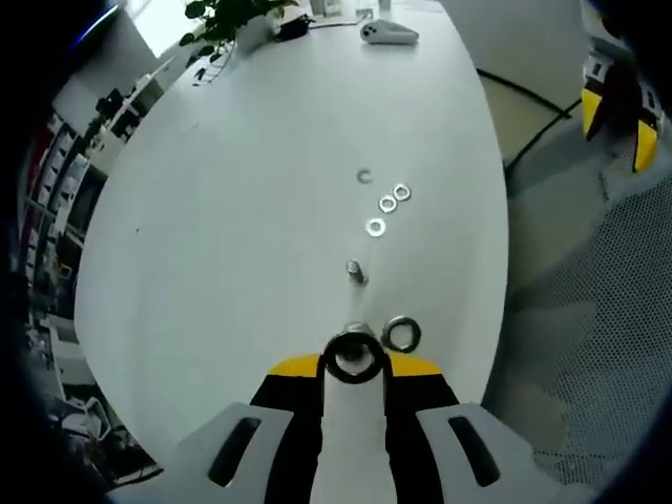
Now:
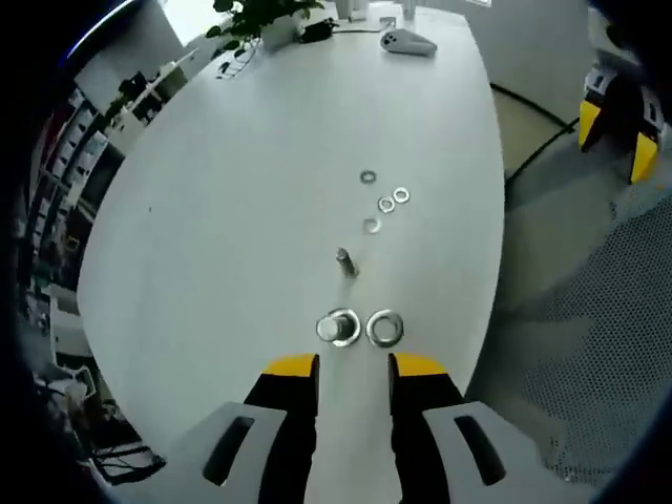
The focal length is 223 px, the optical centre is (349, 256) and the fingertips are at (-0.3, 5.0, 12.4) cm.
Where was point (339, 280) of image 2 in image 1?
[350, 292]
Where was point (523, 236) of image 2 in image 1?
[527, 223]
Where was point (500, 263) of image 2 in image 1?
[508, 255]
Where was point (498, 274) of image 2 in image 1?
[506, 265]
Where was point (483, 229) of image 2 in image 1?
[488, 221]
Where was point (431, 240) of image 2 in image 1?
[437, 238]
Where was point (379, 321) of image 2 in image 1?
[395, 327]
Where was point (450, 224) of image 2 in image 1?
[455, 219]
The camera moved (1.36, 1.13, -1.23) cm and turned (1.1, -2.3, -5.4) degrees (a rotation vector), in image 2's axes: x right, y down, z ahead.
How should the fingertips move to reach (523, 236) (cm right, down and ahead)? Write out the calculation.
In image 1: (527, 223)
Lens distortion: too large to triangulate
Depth ≈ 21.6 cm
Right of the camera ≈ 21.8 cm
Down from the camera ≈ -2.4 cm
Offset = (right, down, depth) − fingertips = (21.8, -2.4, 21.6) − (-0.3, 5.0, 12.4) = (22.1, -7.4, 9.2) cm
Between the fingers? no
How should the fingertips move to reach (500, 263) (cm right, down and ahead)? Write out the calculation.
In image 1: (508, 255)
Lens distortion: too large to triangulate
Depth ≈ 20.8 cm
Right of the camera ≈ 16.9 cm
Down from the camera ≈ 0.8 cm
Offset = (right, down, depth) − fingertips = (16.9, 0.8, 20.8) − (-0.3, 5.0, 12.4) = (17.2, -4.2, 8.4) cm
Between the fingers? no
